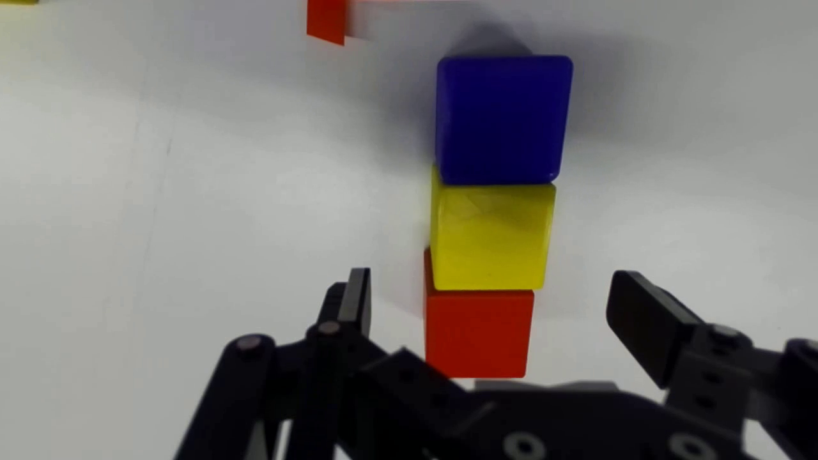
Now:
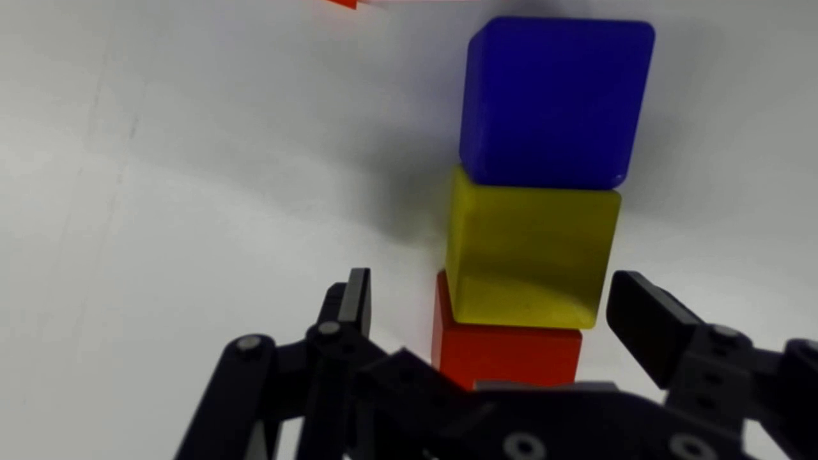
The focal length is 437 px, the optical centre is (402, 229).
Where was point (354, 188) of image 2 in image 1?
[352, 186]
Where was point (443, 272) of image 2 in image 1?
[428, 249]
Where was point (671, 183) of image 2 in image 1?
[609, 167]
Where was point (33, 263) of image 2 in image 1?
[94, 261]
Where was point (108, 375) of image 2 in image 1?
[161, 348]
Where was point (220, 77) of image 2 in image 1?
[237, 103]
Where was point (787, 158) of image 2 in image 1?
[700, 142]
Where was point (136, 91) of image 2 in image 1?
[169, 118]
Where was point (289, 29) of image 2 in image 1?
[290, 61]
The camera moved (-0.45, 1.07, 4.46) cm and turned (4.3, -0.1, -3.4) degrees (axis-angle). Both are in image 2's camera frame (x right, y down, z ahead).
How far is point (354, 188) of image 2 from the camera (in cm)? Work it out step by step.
Same point in image 1: (352, 186)
Lens distortion: small
With the camera's turn undone = (352, 186) rotated by (-4.3, 0.1, 3.4) degrees = (355, 216)
Disparity in y = 216 - 188 = 28 px
Pixels from centre = 216 - 229 = -13 px
Depth = (focal length * move down - pixels from centre * move ahead) / disparity = (437 * 1.07 - (-13) * 4.46) / 28 = (467.59 - (-57.98)) / 28 = 525.57 / 28 = 18.8 cm
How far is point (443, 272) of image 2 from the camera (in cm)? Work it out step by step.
Same point in image 1: (428, 249)
Lens distortion: small
With the camera's turn undone = (428, 249) rotated by (-4.3, 0.1, 3.4) degrees = (427, 284)
Disparity in x = 427 - 443 = -16 px
Pixels from centre = 427 - 402 = 25 px
Depth = (focal length * move right - pixels from centre * move ahead) / disparity = (437 * (-0.45) - 25 * 4.46) / (-16) = (-196.65 - 111.5) / (-16) = -308.15 / (-16) = 19.3 cm
